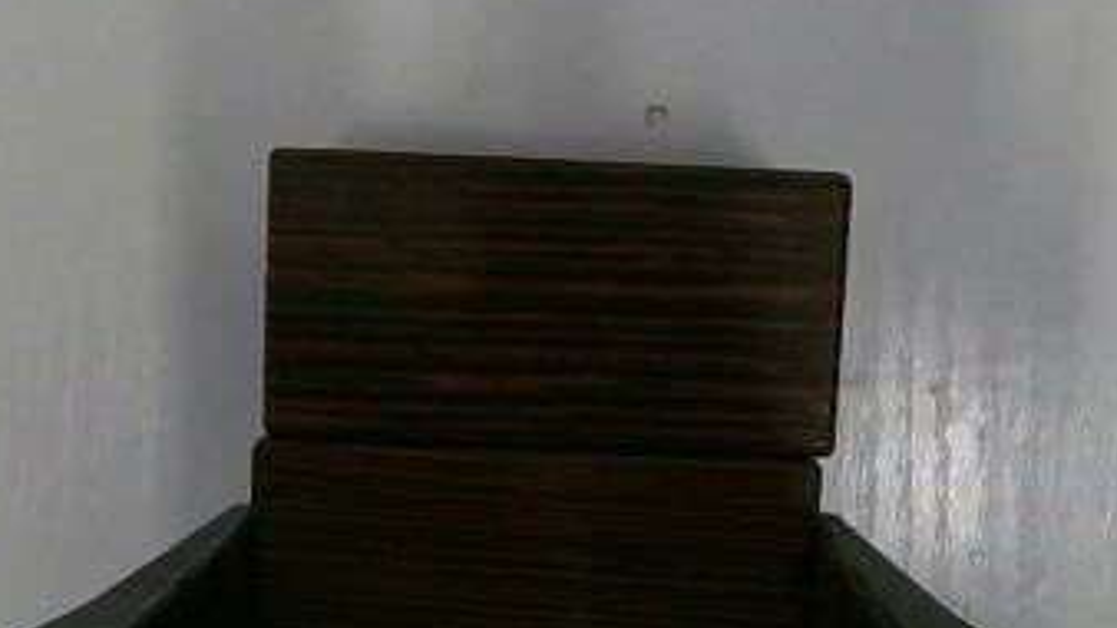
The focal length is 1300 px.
Work out how far the dark brown block at (550, 305) is from the camera's viewpoint. Answer: Approximately 134 mm
What's the overall length of the dark brown block at (550, 305)? Answer: Approximately 59 mm
Verify: width of the dark brown block at (550, 305) > 50 mm? Answer: Nope
